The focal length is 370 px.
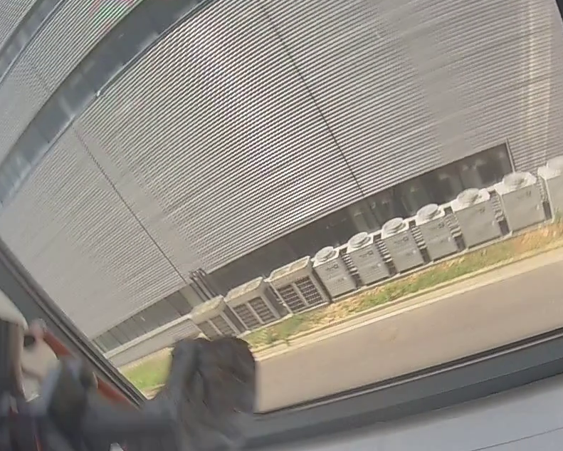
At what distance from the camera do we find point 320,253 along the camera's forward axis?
2.592 feet

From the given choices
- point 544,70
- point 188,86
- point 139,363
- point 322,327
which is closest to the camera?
point 544,70

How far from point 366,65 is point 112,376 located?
1.134m

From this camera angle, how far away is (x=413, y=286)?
0.765 metres

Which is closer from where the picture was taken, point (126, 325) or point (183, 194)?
point (183, 194)

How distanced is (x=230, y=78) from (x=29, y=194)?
0.623m

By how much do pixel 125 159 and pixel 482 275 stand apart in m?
0.803

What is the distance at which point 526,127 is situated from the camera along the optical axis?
1.911ft

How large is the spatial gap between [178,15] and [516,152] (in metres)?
0.646

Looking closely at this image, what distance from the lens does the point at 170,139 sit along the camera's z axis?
76.2 cm

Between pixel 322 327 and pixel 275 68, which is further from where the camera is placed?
pixel 322 327

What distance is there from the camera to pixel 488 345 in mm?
770

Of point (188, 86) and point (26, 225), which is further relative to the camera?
point (26, 225)

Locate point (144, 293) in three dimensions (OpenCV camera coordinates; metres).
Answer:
(-0.367, 0.165, 0.959)

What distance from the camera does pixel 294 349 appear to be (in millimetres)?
920

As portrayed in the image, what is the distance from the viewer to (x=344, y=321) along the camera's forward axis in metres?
0.847

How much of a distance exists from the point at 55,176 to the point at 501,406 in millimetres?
1173

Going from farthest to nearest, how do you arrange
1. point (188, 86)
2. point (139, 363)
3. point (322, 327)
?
point (139, 363), point (322, 327), point (188, 86)

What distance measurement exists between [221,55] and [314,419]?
863mm

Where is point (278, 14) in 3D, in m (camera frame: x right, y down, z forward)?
(-0.013, -0.356, 0.614)

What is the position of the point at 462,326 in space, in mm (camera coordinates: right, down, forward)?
(421, 221, 770)

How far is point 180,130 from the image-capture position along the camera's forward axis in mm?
750

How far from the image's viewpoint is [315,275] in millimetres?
816
